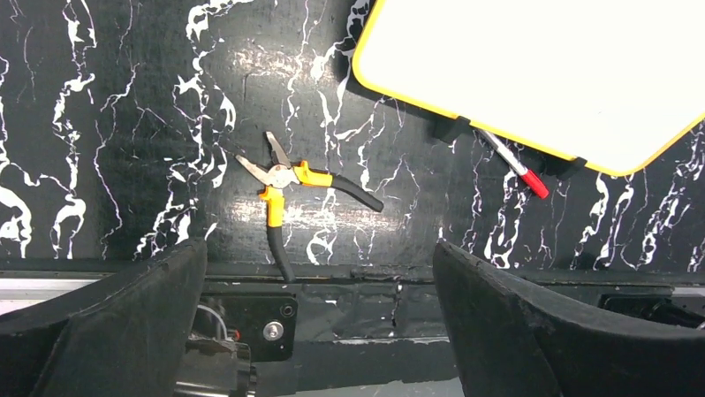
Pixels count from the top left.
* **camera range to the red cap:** 414 millimeters
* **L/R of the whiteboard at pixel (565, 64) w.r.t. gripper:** Right
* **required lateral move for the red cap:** Right
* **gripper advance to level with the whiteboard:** 217 millimeters
